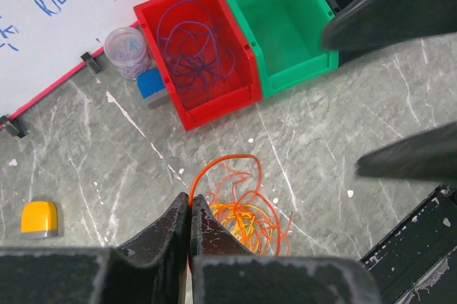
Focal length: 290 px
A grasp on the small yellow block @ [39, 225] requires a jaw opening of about 4.7 centimetres.
